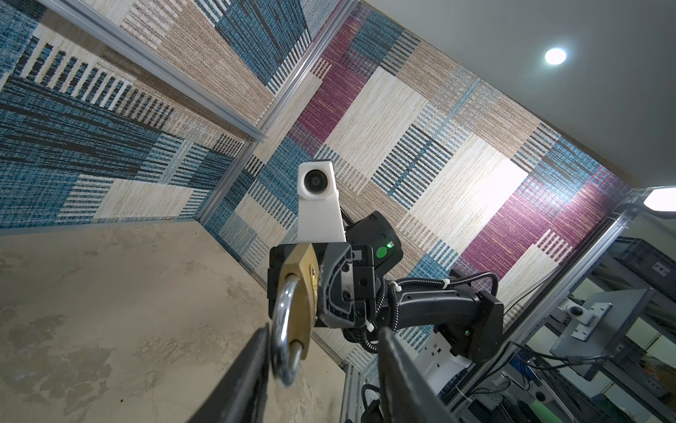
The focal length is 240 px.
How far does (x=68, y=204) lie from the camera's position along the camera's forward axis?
19.94 inches

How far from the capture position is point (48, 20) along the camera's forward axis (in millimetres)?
331

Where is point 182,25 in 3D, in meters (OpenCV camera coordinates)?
(-0.276, -0.327, 0.462)

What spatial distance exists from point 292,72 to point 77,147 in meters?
0.609

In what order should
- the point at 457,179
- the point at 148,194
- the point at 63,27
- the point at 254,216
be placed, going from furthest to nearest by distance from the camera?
the point at 254,216, the point at 457,179, the point at 148,194, the point at 63,27

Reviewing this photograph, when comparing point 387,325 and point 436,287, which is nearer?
point 387,325

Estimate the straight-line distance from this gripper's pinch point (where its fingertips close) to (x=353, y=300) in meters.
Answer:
0.116

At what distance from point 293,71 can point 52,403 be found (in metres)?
0.876

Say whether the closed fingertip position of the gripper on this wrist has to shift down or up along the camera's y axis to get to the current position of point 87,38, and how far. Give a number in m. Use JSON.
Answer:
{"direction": "up", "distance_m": 0.297}

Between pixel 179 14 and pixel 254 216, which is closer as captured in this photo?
pixel 179 14

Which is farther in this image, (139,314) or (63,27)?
(139,314)

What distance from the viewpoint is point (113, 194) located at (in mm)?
577

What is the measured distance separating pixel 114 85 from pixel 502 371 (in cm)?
118.2

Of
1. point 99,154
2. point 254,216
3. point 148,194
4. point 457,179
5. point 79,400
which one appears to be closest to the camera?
point 79,400

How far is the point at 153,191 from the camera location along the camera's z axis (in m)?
0.672

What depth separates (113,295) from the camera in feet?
1.481

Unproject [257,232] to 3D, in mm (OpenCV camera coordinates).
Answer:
(-252, 98, 889)

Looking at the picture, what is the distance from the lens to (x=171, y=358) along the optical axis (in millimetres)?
433

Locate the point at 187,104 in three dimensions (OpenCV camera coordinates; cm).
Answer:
(-34.0, -23.0, 58.7)

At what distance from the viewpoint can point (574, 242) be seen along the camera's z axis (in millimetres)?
691

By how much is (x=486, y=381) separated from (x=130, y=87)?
115.2cm

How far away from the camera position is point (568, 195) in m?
0.690

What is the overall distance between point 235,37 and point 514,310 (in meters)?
1.045

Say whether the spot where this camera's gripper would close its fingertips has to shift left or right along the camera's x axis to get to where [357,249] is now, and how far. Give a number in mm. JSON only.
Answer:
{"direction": "right", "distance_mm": 34}

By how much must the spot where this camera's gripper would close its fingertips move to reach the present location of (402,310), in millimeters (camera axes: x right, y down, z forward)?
(114, 93, 248)

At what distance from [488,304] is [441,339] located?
111mm

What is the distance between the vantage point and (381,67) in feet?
2.581
